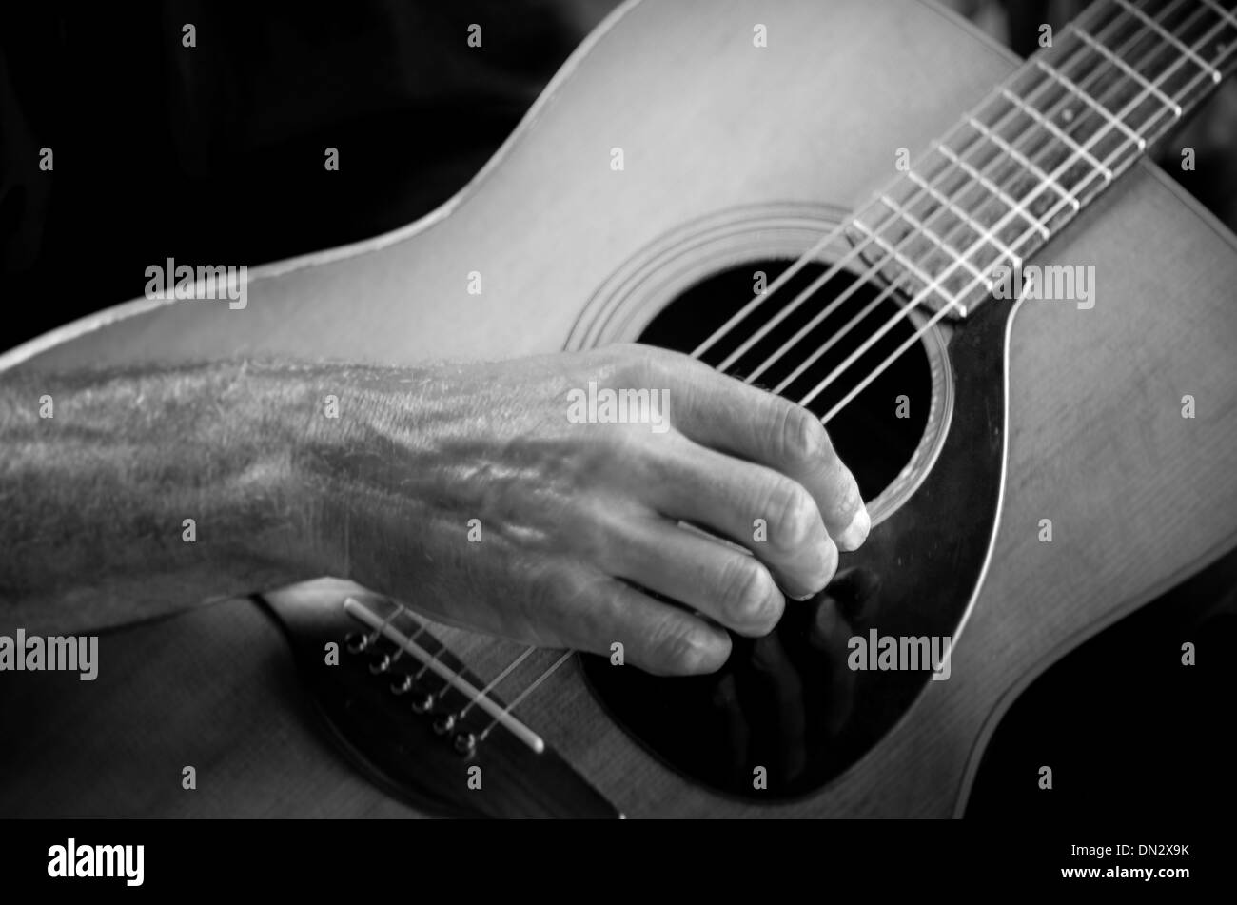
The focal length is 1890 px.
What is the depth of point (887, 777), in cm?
61.6
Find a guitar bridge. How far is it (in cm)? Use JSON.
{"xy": [425, 716], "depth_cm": 61.4}
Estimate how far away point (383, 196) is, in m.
0.804
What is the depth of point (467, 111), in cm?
80.2
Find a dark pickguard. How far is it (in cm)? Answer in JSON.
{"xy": [867, 592], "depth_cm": 62.7}
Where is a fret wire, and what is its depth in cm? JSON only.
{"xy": [1060, 136], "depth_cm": 70.0}
